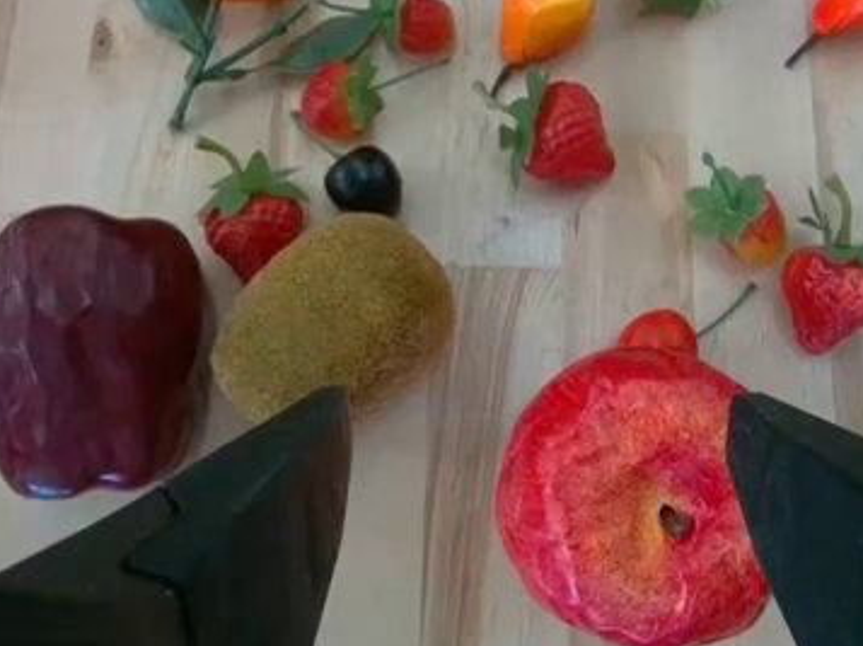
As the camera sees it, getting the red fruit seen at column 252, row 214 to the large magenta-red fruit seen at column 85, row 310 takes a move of 3.4 centimetres to the left, 2.9 centimetres down and 3.7 centimetres back.
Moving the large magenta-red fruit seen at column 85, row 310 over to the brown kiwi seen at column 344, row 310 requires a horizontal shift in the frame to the right.
